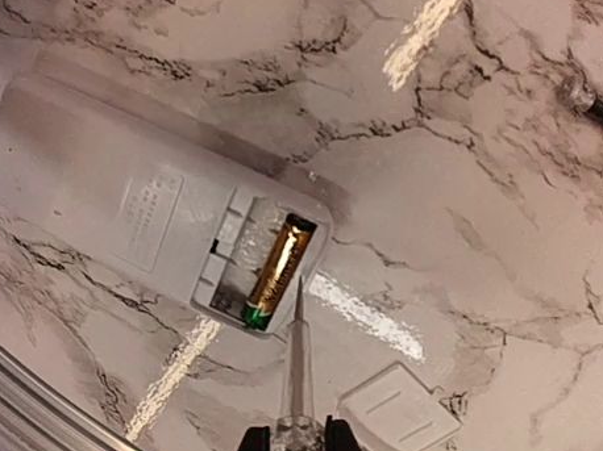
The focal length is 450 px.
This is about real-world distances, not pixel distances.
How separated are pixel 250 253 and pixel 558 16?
13.4 centimetres

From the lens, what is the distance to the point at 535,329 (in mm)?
161

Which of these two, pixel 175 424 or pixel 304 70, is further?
pixel 175 424

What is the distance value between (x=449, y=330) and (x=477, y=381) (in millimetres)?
30

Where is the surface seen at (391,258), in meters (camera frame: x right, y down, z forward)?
(0.032, 0.012, 0.158)

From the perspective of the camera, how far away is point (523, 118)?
137mm

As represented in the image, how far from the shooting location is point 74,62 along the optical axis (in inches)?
5.86

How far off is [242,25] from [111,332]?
0.139 metres

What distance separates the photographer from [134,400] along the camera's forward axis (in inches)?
7.78

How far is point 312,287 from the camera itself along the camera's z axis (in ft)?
0.544

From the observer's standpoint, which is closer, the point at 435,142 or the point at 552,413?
the point at 435,142

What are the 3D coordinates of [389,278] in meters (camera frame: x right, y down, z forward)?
(0.032, 0.019, 0.161)

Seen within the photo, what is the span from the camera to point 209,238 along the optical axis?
0.145 meters

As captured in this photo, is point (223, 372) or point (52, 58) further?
point (223, 372)

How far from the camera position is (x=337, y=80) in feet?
0.464

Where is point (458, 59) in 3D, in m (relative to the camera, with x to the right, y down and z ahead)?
(0.051, -0.053, 0.134)

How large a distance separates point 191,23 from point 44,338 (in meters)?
0.163

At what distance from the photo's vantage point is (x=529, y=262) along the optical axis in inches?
6.00

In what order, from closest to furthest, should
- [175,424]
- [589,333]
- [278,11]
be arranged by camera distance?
[278,11] < [589,333] < [175,424]

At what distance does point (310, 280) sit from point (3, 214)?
140 millimetres

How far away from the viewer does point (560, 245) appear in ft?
0.489

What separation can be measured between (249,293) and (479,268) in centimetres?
8.4

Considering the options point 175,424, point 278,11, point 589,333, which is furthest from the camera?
point 175,424
